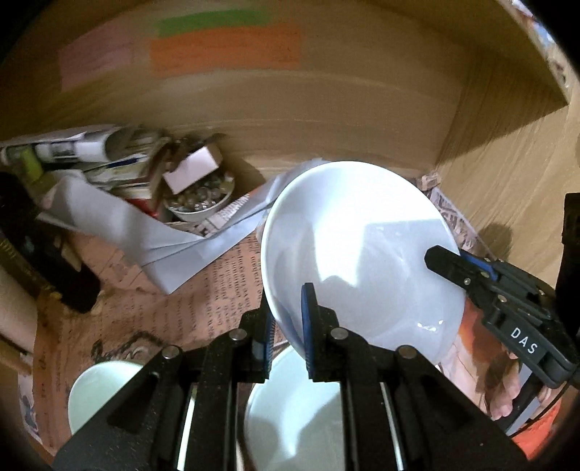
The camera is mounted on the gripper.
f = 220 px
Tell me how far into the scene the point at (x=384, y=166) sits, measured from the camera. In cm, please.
Roughly 39.1cm from the viewpoint.
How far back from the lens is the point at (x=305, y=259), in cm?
Roughly 15.1cm from the viewpoint.
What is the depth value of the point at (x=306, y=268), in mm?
Somewhere near 149mm.
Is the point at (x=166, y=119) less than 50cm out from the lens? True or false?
True
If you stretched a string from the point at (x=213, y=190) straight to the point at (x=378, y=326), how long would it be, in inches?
It comes to 10.1in.
